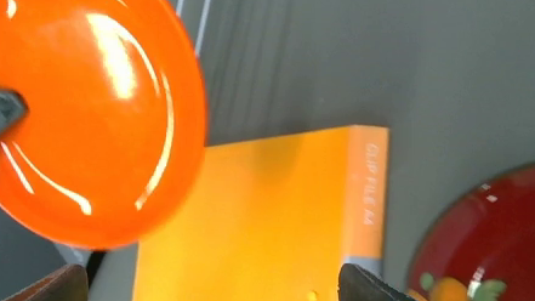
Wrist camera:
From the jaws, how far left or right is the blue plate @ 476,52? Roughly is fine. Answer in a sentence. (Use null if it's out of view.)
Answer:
null
